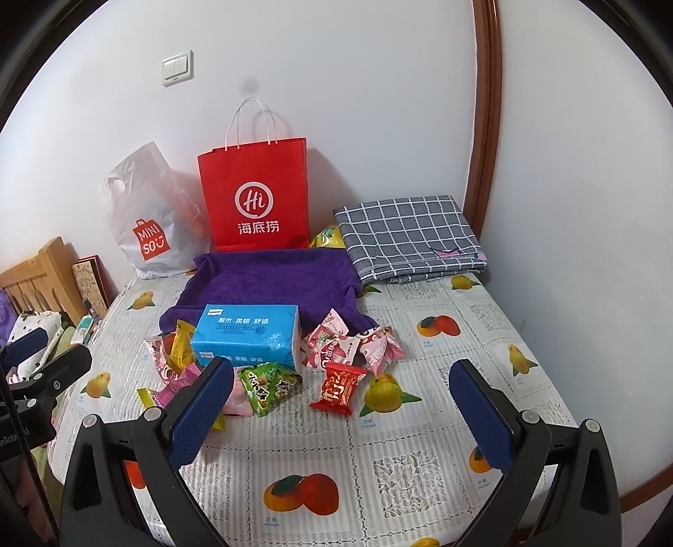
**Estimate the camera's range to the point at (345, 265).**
529 mm.

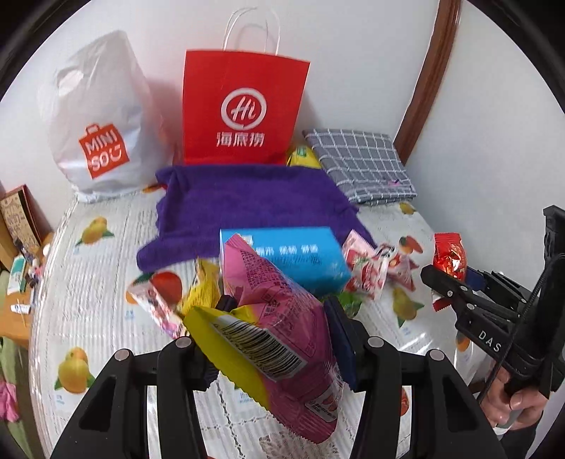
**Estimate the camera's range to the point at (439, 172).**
542 mm.

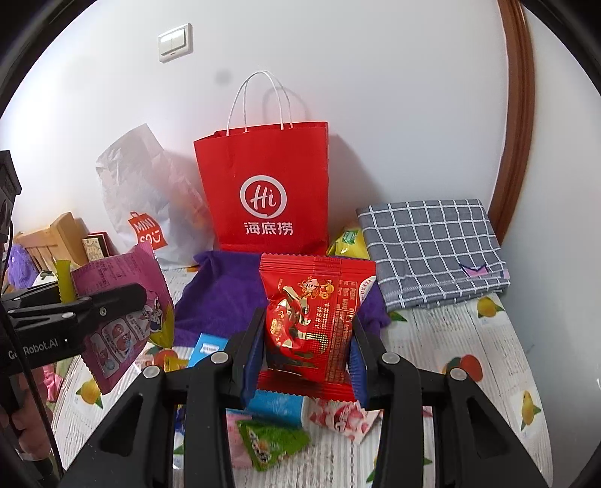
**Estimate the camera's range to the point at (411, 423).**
45 mm.

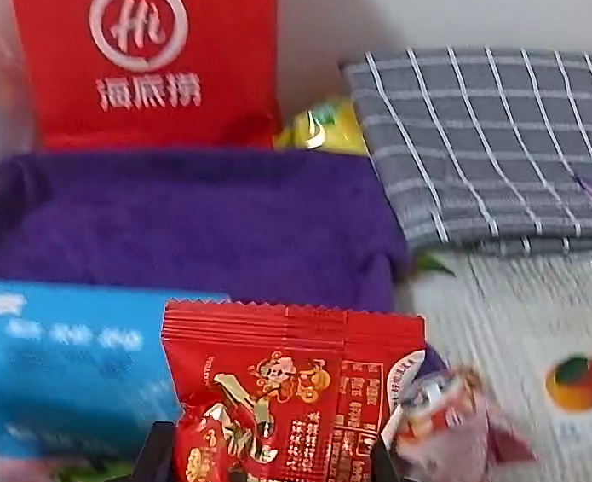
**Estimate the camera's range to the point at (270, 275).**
373 mm.

